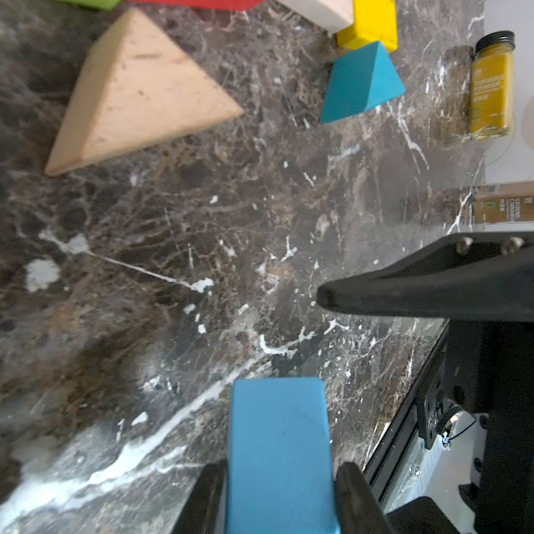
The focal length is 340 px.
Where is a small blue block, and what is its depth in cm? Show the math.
Location: (281, 505)
Opposite edges: (228, 466), (331, 462)
Span in pixels = sqrt((331 - 228)^2 + (466 - 462)^2) = 103 px
Actual span ≈ 2.7 cm
Depth = focal length * actual span / span in pixels = 340 * 2.7 / 103 = 8.9 cm
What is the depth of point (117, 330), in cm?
11.5
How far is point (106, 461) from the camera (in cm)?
11.5
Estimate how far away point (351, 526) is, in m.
0.072
